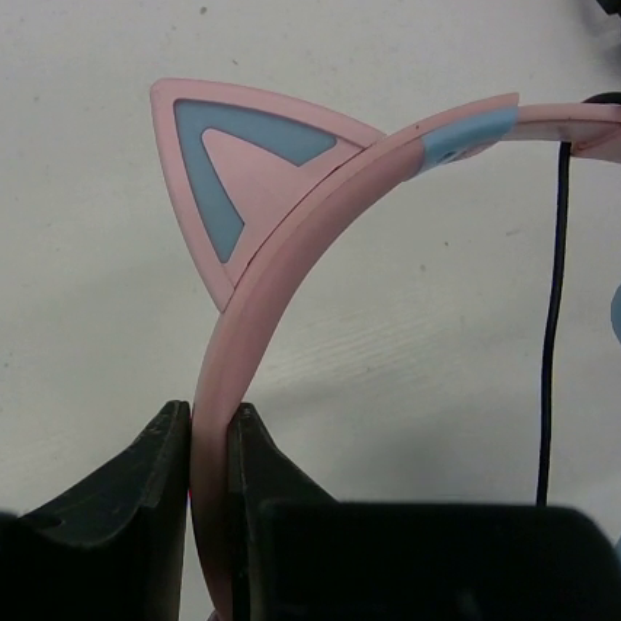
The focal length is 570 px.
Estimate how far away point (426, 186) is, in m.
0.360
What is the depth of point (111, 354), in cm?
33.3
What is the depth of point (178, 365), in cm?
33.2
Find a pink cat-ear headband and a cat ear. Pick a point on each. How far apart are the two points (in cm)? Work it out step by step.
Pink cat-ear headband: at (271, 173), depth: about 12.2 cm
Cat ear: at (245, 151), depth: about 12.2 cm
Gap across the image: about 0.7 cm
Depth gap = 12.2 - 12.2 = 0.0 cm
Straight-line distance = sqrt(gap across the image^2 + depth gap^2) = sqrt(0.7^2 + 0.0^2) = 0.7 cm
